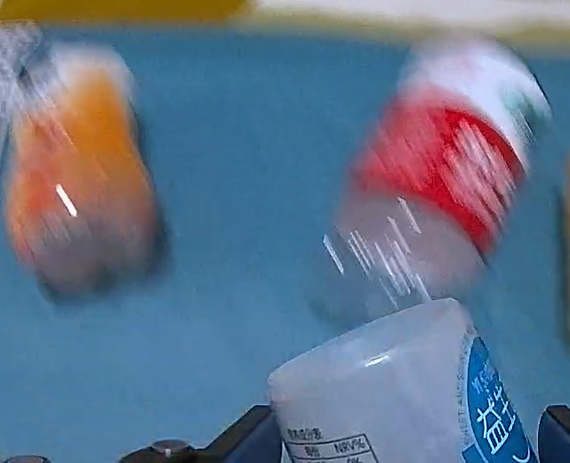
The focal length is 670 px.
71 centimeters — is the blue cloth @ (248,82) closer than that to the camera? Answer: Yes
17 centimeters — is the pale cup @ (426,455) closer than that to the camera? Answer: Yes
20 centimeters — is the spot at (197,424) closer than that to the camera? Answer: No
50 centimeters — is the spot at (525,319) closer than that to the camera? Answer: Yes
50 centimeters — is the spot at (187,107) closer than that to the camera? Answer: Yes
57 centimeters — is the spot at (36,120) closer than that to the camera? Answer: Yes
